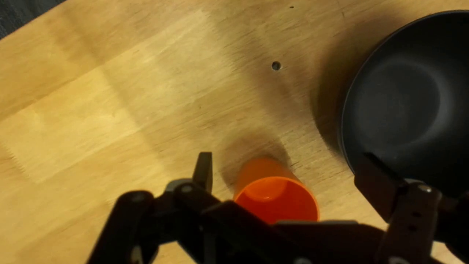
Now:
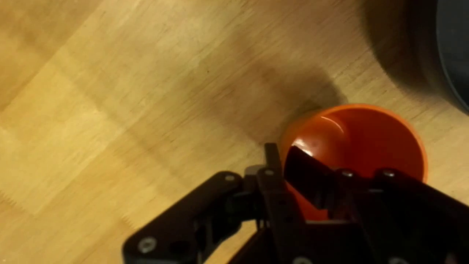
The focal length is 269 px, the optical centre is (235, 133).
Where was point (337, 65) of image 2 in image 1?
[290, 124]
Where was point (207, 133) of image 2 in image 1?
[188, 151]
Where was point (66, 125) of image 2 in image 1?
[85, 120]
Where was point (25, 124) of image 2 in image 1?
[54, 112]
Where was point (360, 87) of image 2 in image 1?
[303, 143]
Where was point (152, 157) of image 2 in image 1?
[143, 159]
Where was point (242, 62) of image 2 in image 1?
[225, 107]
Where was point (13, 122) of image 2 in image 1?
[45, 109]
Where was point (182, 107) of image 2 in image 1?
[175, 128]
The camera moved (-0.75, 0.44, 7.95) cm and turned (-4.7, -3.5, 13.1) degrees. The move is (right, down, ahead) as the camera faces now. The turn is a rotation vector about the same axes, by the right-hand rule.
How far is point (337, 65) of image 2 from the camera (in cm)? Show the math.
Same point in image 1: (290, 124)
Lens distortion: small
With the camera's turn undone = (290, 124) rotated by (4.7, 3.5, -13.1) degrees = (302, 87)
Disparity in x = 302 − 337 = -35 px
Pixels from centre = 302 − 235 = 67 px
Depth = (focal length × move right − pixels from centre × move ahead) / disparity = (269 × (-0.75) − 67 × 7.95) / (-35) = (-201.75 − 532.65) / (-35) = -734.4 / (-35) = 21.0 cm
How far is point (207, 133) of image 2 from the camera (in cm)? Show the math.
Same point in image 1: (188, 151)
Lens distortion: small
With the camera's turn undone = (188, 151) rotated by (4.7, 3.5, -13.1) degrees = (208, 137)
Disparity in y = 137 − 133 = 4 px, too small to triangulate
Estimated depth ≈ 22.5 cm
